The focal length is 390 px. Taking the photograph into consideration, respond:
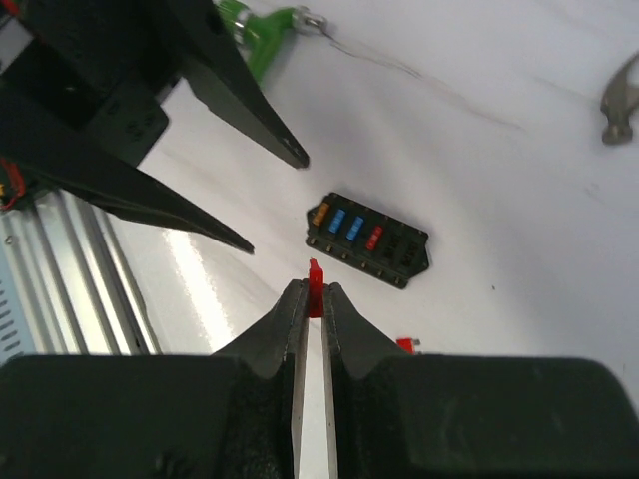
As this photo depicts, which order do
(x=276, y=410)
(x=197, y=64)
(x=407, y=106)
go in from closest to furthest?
1. (x=276, y=410)
2. (x=197, y=64)
3. (x=407, y=106)

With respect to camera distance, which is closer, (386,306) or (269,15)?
(386,306)

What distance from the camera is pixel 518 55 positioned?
1.130 ft

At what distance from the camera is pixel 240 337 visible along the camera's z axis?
0.294 feet

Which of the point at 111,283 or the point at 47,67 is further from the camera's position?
the point at 111,283

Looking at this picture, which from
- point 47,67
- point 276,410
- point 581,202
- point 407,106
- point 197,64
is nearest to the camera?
point 276,410

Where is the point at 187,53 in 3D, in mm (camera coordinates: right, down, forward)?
(-57, -80, 165)

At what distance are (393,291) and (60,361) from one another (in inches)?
12.24

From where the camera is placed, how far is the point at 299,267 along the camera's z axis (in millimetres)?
347

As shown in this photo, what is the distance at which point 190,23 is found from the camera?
0.153 m

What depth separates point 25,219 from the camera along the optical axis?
395 millimetres

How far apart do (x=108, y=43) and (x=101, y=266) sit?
10.97 inches

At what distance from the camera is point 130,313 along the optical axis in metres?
0.363

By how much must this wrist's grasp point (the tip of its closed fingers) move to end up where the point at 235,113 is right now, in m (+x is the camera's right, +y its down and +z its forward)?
(-0.036, -0.080, 0.039)

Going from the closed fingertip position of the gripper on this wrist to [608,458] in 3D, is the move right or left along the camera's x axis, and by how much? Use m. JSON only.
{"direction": "right", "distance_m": 0.027}

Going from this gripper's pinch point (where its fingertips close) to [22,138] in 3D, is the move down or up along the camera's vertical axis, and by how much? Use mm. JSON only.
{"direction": "up", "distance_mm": 53}

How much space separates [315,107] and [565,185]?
0.748ft

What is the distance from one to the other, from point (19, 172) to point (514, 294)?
0.470 metres

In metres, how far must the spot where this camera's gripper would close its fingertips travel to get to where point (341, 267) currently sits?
0.194

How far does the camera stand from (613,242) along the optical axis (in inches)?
12.16

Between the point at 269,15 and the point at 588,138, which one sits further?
the point at 269,15

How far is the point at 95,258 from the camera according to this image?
37.7cm

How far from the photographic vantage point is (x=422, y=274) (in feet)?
1.080

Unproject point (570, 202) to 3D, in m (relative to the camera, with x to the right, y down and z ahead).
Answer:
(0.203, -0.033, 0.319)

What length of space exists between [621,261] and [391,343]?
1.013 feet

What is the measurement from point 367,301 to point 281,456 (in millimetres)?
263

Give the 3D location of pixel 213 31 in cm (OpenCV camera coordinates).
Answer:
(-4.5, -8.8, 16.2)
